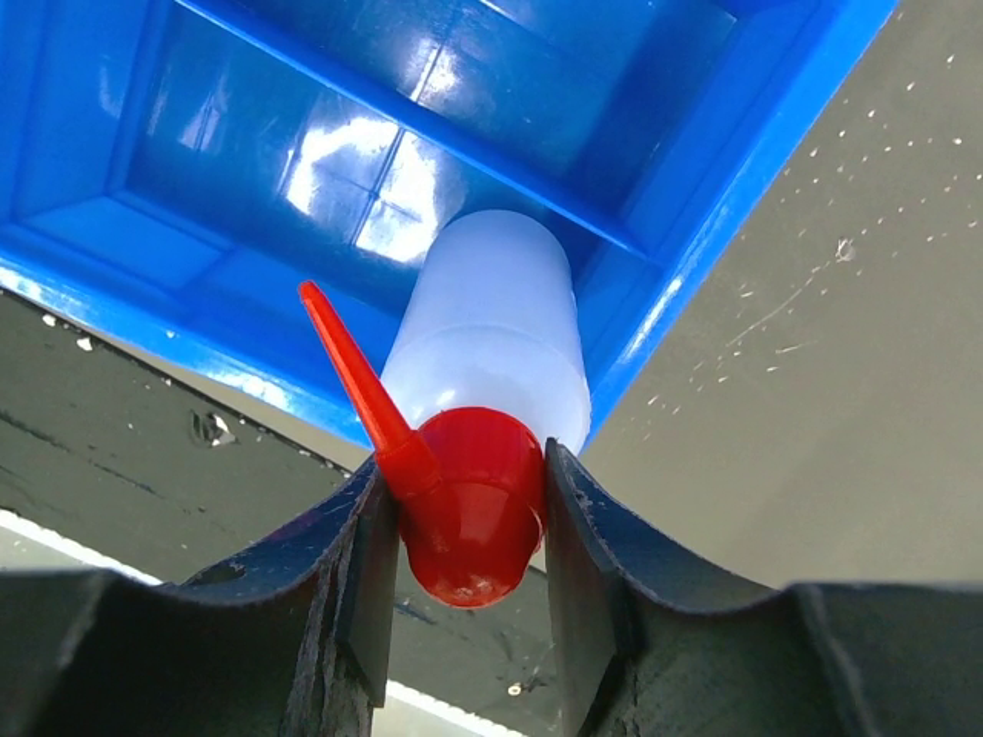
How far to the left or right of where the gripper is pointing is the blue bin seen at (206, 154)? Answer in m. Just the number. Use signs: + is right. Answer: -0.107
Do you know how far the fingertips are from the red nozzle seen at (466, 475)? Answer in m. Just the number. Answer: 0.030
Looking at this photo, what's the depth of the blue bin? Answer in m. Just the number. Answer: 0.232
